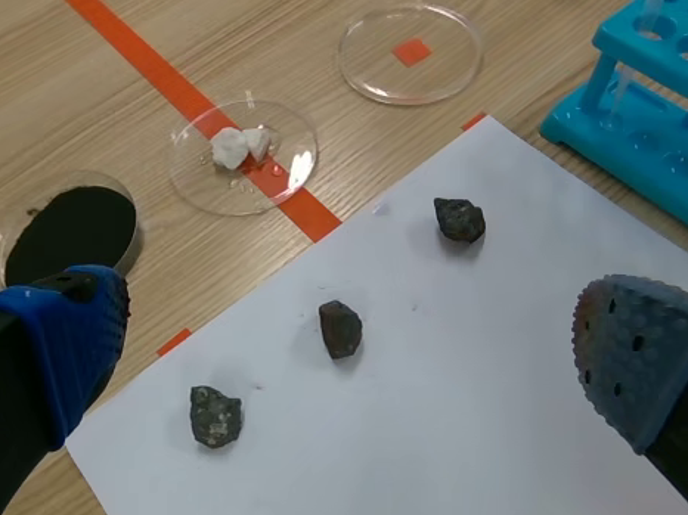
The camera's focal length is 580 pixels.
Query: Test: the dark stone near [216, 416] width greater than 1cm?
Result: yes
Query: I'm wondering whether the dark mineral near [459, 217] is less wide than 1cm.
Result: no
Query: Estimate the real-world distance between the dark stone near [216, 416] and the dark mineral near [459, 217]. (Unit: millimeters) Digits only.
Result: 155
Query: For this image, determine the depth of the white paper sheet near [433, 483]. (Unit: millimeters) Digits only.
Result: 251
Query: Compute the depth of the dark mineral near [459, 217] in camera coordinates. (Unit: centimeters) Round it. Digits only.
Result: 29
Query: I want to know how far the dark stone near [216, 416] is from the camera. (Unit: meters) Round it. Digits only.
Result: 0.26
